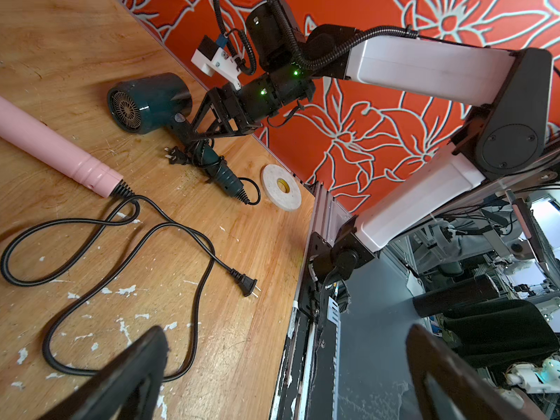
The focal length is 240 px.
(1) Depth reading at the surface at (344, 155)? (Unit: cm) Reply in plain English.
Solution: The scene depth at the surface at (344, 155) is 68.6 centimetres.
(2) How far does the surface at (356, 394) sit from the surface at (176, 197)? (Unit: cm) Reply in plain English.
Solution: Straight-line distance, the surface at (176, 197) to the surface at (356, 394): 46.5 centimetres.
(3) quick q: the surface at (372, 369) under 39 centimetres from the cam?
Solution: No
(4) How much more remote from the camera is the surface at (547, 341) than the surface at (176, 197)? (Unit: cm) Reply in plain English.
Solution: Compared with the surface at (176, 197), the surface at (547, 341) is farther from the lens by 130.2 centimetres.
